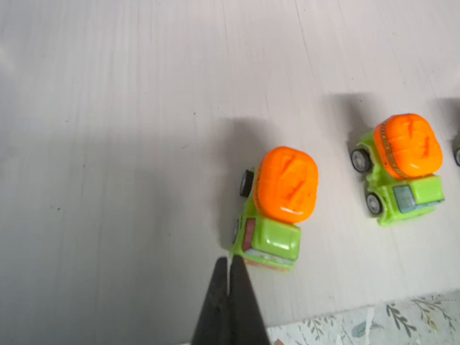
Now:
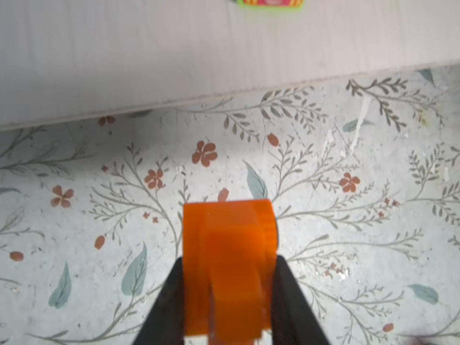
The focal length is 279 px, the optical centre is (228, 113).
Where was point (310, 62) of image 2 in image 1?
[320, 295]
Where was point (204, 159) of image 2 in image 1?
out of view
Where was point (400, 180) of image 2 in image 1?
out of view
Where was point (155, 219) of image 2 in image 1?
out of view
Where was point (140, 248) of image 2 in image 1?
out of view
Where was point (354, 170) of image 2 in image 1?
out of view
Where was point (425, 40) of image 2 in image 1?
[423, 269]
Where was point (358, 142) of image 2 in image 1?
out of view
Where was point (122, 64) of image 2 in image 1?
[141, 299]
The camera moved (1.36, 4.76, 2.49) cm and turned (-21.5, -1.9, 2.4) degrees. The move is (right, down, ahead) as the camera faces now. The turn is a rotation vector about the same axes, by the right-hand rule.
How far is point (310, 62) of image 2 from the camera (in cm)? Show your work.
Match in image 1: (320, 295)
Lens distortion: small, but non-square pixels can throw off triangulation
Estimated depth ≈ 13.0 cm
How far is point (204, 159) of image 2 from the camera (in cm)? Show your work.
Match in image 1: out of view, so can't triangulate
Estimated depth ≈ 18.8 cm
